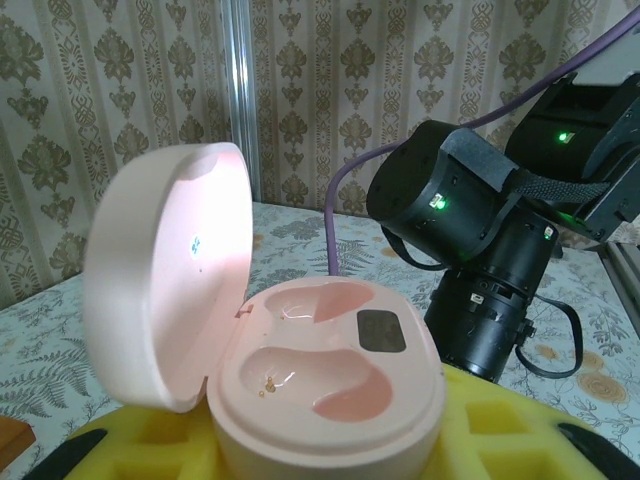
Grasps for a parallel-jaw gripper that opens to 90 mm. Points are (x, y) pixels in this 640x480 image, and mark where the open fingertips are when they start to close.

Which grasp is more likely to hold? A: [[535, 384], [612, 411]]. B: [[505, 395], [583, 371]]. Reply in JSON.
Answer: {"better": "B", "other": "misses"}

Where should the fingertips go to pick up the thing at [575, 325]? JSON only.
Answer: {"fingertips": [[557, 365], [587, 346]]}

